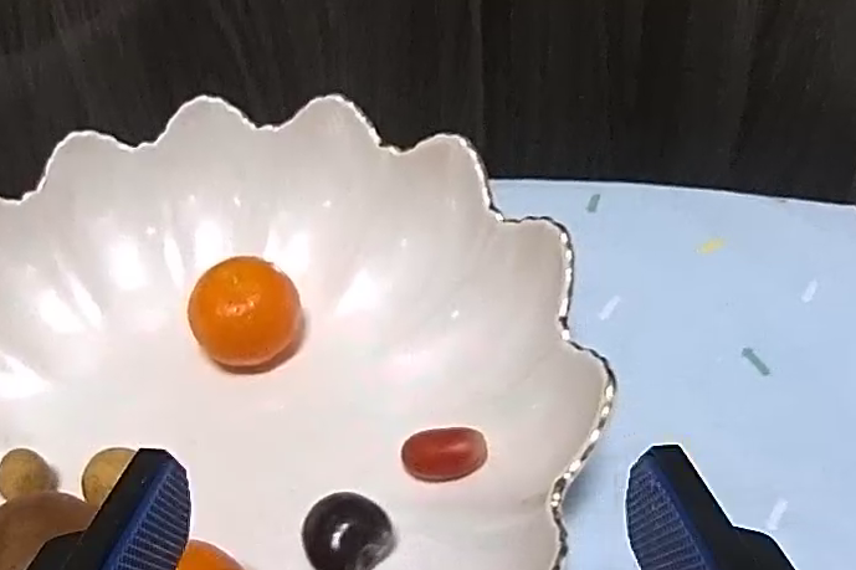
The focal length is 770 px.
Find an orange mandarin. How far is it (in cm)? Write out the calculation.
Location: (244, 313)
Endpoints: (219, 262), (272, 367)
Size in the image = √((272 − 219)² + (367 − 262)²) = 118 px
Physical size ≈ 4.6 cm
Distance = focal length × physical size / size in the image = 770 × 4.6 / 118 = 30.0 cm
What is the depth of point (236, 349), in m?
0.291
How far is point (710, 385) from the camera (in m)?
0.288
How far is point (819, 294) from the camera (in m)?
0.311
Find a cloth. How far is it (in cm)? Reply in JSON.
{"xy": [769, 394], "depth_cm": 28.0}
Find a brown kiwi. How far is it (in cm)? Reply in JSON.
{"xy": [18, 537], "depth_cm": 19.3}
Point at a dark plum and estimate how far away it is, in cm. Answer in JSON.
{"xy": [347, 537], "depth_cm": 22.7}
